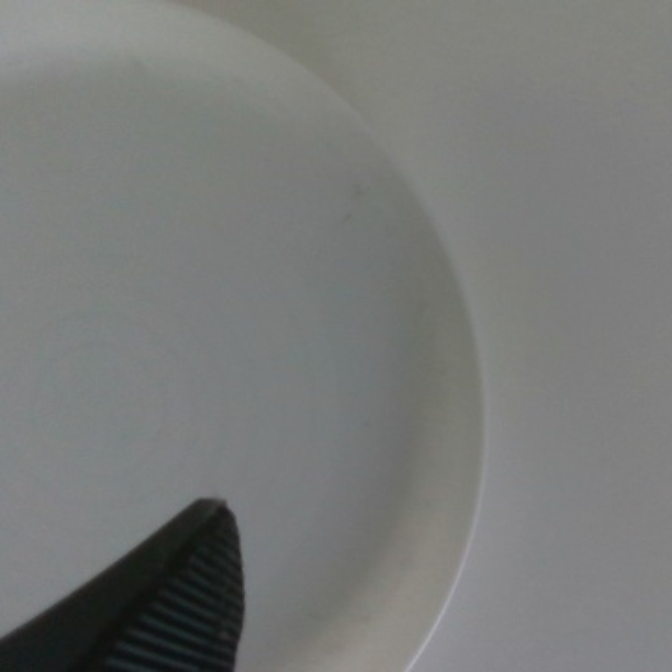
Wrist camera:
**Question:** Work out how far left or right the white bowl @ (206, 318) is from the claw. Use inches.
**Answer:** 2.6in left

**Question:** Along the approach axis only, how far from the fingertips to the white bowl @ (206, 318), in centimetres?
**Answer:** 9.5cm

